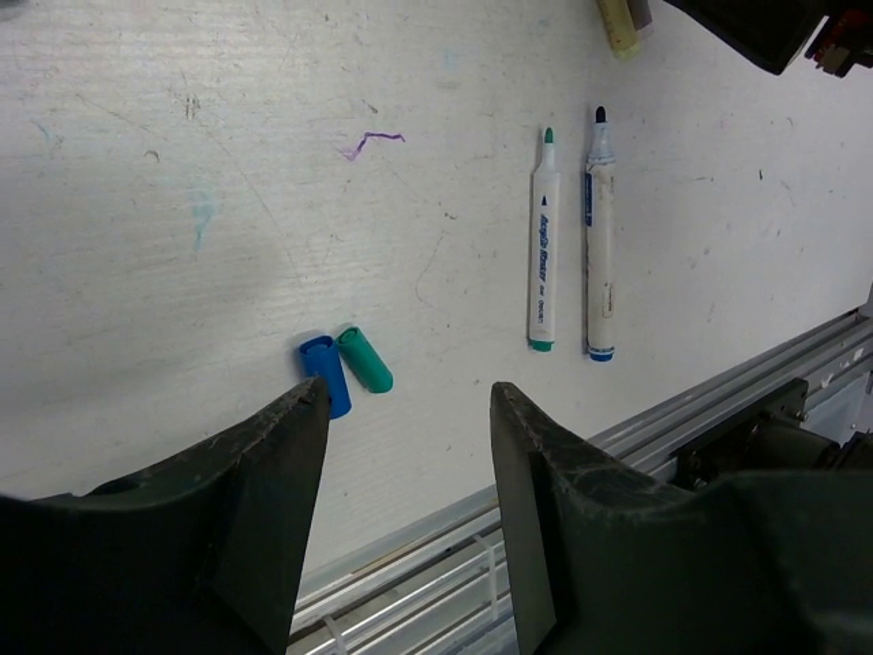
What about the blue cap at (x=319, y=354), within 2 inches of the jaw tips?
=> Nope.
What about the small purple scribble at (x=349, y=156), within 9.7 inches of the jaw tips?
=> Yep.
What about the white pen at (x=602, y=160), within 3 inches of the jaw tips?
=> Nope.
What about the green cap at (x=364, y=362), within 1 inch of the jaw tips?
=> Nope.
